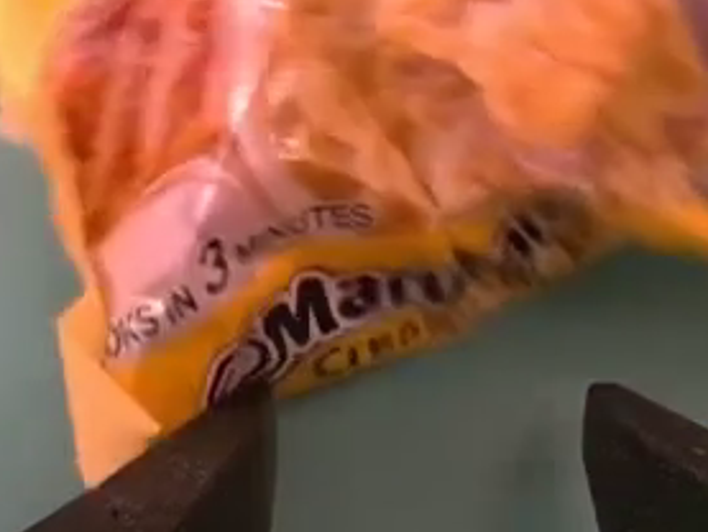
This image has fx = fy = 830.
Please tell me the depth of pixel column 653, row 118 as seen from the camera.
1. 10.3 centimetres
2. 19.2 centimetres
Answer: 1
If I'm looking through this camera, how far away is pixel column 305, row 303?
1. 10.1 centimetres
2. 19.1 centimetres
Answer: 1
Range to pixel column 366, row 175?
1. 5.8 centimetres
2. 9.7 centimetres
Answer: 2
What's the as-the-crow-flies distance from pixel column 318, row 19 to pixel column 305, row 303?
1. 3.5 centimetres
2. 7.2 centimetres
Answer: 1
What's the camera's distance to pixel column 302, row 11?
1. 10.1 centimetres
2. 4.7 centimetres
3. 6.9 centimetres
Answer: 1
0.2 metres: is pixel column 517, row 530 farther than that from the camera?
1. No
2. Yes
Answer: 1
